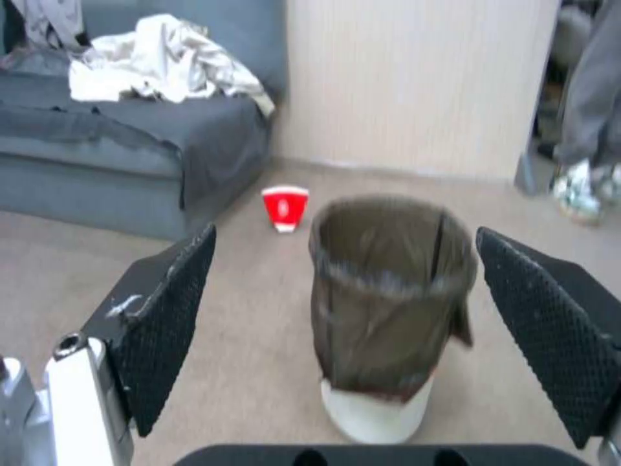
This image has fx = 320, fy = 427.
Taking the trash can near [388, 310] as the reference, how far behind it is point [475, 52] in depth in centimetres? Reply in plain English.
Depth difference is 89.5 cm.
Taking point [206, 155] as the reference, how far behind it is point [328, 152] in depth in centimetres? Reply in plain English.
Depth difference is 61.2 cm.
Taking point [226, 252] as the reference, how far behind it is point [438, 183] in depth in centimetres? Reply in plain English.
Depth difference is 48.8 cm.
Depth to point [581, 188], please. In centimetres, please. Reply in plain English.
Looks like 119.3 cm.
Compute the norm of the vector from point [438, 183] to the trash can near [388, 310]. In centimetres, please. Reply in plain English.
They're about 114.6 cm apart.
